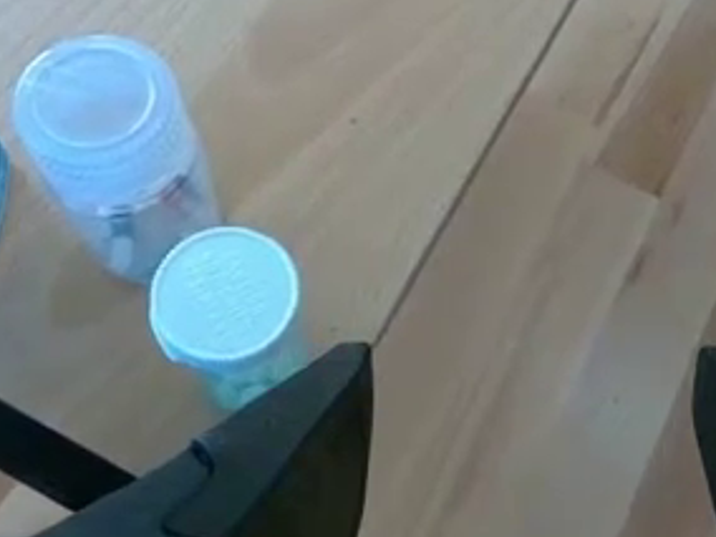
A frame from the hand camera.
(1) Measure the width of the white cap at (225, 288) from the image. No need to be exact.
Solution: That'd be about 1 inch.
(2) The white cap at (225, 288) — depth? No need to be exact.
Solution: That's 6 inches.
